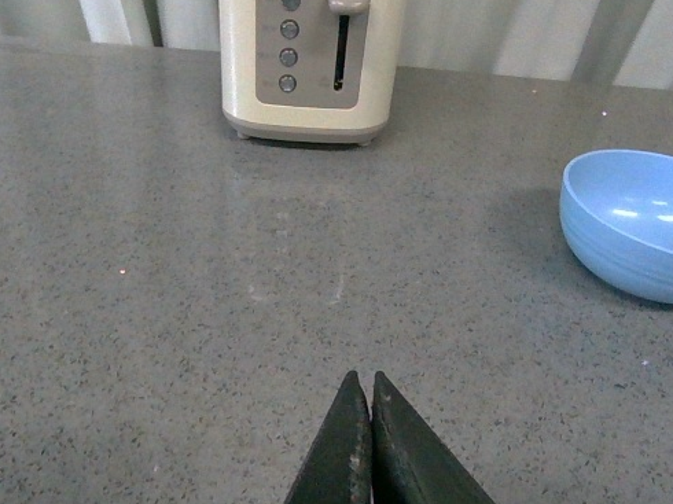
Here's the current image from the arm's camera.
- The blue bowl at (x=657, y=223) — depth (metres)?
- About 0.42 metres.
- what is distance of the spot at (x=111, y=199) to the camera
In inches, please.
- About 17 inches.
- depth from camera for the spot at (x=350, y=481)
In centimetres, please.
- About 7 centimetres.
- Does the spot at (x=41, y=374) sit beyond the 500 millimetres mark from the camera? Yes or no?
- No.
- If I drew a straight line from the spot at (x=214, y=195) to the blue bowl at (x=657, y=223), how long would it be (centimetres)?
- About 34 centimetres.
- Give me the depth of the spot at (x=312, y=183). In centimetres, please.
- About 49 centimetres.
